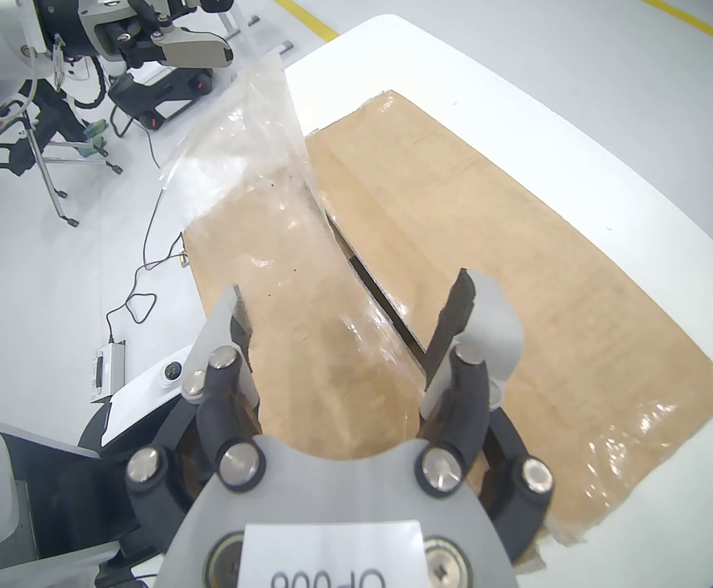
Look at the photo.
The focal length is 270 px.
Operator: between the spot at pixel (111, 434) and the spot at pixel (108, 287) which is further from camera
Robot: The spot at pixel (108, 287)
Operator: How far is the spot at pixel (74, 146) away from the spot at pixel (108, 287)?
Robot: 1184 mm
Operator: i need the depth for the spot at pixel (551, 200)
Robot: 329 mm
Operator: Estimate the distance that separates the spot at pixel (527, 135) and the spot at pixel (183, 564).
Robot: 511 mm
Operator: The spot at pixel (183, 564) or the spot at pixel (139, 231): which one is farther away from the camera?
Robot: The spot at pixel (139, 231)
